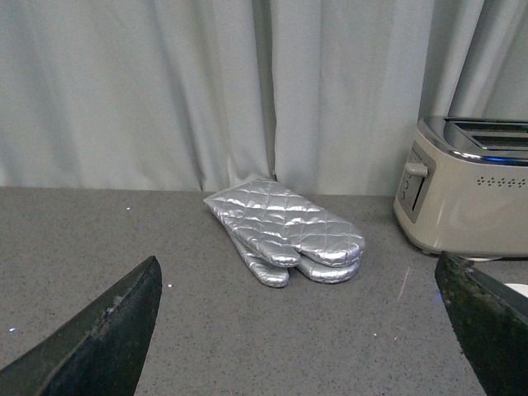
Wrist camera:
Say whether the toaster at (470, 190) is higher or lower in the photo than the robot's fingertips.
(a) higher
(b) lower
a
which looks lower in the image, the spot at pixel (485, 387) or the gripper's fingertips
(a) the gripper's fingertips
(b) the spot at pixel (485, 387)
b
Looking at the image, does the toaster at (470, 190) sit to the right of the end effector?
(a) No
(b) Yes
b
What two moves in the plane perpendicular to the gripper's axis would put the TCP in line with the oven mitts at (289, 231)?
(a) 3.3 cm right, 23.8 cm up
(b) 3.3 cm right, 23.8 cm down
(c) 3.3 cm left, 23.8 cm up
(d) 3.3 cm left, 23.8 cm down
b
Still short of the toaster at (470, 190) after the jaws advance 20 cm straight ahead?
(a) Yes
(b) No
a
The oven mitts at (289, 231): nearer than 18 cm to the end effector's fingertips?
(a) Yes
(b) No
b
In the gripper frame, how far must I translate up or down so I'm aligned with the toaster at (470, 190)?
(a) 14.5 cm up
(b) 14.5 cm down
b
